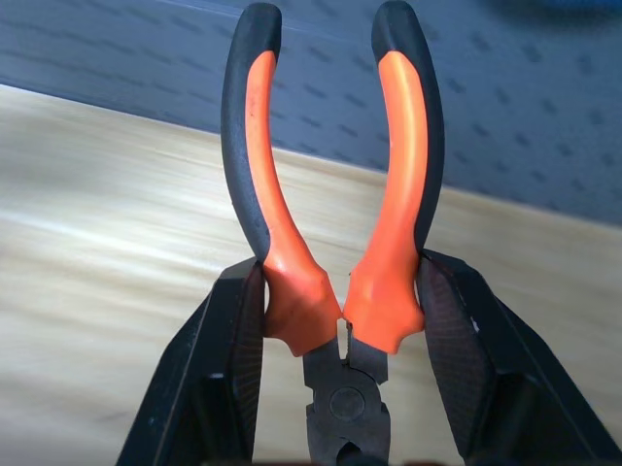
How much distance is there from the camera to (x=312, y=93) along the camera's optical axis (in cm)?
23.3

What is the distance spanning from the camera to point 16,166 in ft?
0.835

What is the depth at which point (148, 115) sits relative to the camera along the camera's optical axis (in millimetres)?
283

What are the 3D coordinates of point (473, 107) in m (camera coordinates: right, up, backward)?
(0.095, 0.071, -0.216)

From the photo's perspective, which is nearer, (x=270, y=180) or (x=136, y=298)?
(x=270, y=180)

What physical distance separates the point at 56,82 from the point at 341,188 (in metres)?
0.222

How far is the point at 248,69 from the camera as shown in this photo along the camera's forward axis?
92 mm

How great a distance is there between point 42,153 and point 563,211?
37.1cm

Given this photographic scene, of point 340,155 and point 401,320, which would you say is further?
point 340,155

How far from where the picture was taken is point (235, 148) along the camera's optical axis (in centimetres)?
9.1

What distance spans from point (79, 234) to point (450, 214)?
245 mm

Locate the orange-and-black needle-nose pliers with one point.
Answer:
[395, 233]

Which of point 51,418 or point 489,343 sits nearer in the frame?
point 489,343

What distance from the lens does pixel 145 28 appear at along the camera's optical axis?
221 mm

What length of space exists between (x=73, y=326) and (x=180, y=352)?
0.588ft

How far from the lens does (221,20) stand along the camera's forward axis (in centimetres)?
20.5

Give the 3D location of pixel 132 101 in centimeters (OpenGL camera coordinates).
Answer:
(-12.5, 9.5, -27.5)

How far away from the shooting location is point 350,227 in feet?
0.851
